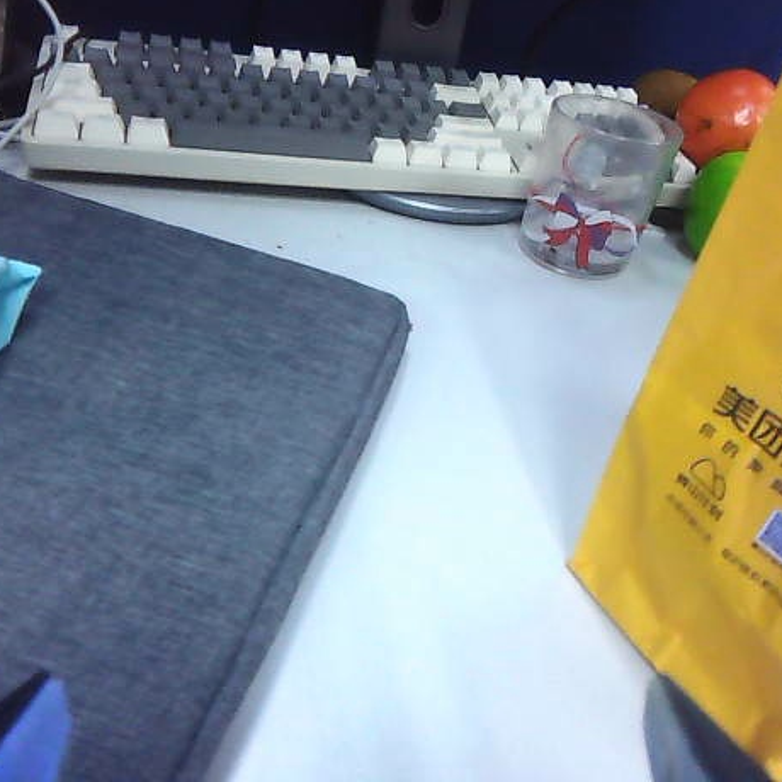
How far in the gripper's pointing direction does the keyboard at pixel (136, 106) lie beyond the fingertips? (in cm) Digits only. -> 41.2
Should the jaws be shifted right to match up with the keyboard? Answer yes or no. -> no
